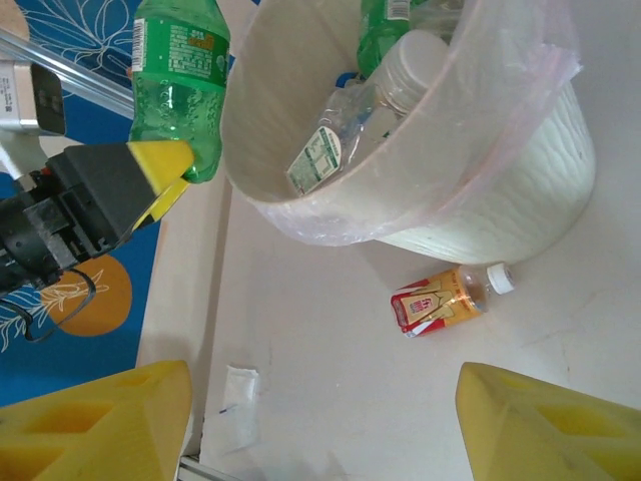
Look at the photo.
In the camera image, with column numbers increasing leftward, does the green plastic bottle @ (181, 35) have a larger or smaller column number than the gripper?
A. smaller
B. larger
B. larger
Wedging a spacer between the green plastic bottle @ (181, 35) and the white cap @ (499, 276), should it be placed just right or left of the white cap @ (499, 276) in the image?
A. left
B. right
A. left
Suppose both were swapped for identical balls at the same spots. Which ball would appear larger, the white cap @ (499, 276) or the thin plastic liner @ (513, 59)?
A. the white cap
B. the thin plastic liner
B. the thin plastic liner
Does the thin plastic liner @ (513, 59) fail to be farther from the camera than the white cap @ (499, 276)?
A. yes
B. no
A. yes
